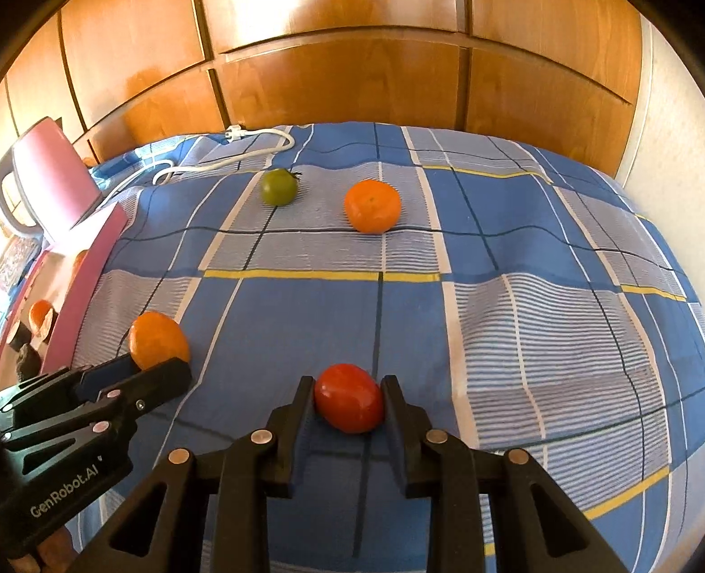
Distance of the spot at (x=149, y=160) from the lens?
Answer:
39.2 centimeters
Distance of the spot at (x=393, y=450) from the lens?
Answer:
7.9 centimeters
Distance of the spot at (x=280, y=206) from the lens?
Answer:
23.1 centimeters
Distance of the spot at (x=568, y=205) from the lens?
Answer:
22.3 centimeters
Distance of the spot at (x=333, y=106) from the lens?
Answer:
36.6 centimeters
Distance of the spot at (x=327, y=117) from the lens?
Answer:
38.1 centimeters
